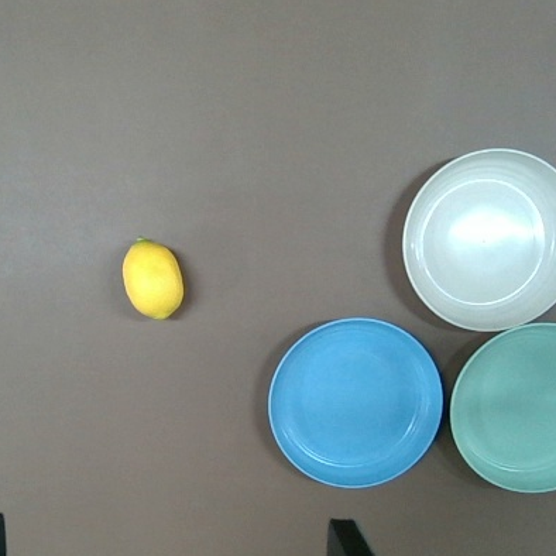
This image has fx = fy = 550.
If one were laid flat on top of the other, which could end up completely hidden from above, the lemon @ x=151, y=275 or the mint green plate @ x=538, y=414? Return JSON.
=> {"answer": "the lemon"}
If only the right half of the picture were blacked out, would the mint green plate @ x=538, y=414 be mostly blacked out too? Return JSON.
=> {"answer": "yes"}
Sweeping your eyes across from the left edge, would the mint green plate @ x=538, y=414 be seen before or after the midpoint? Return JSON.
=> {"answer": "after"}
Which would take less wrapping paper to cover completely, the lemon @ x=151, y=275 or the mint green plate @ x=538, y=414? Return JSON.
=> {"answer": "the lemon"}
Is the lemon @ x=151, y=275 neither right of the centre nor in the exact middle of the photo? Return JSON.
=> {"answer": "yes"}
